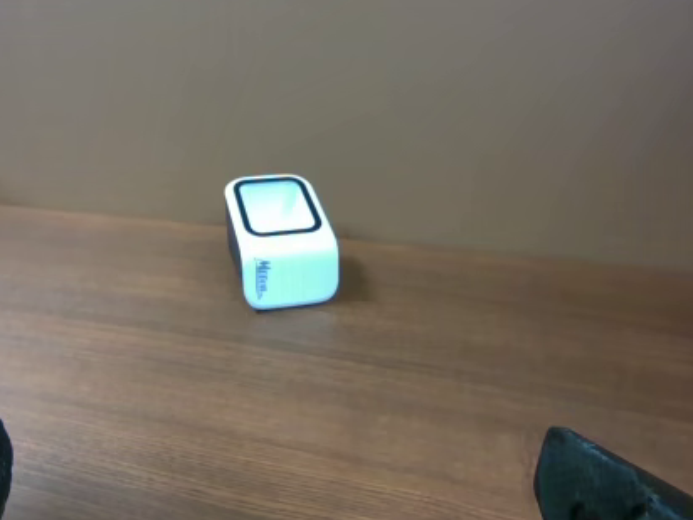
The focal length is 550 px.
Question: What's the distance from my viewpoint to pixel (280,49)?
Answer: 21.9 inches

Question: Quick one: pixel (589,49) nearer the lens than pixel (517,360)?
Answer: no

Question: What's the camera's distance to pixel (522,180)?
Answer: 23.4 inches

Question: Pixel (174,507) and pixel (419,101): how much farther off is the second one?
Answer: 10.7 inches

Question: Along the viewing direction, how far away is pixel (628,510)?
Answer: 3.0 inches

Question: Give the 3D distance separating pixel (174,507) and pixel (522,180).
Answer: 18.2 inches

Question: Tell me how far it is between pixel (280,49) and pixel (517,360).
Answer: 14.7 inches

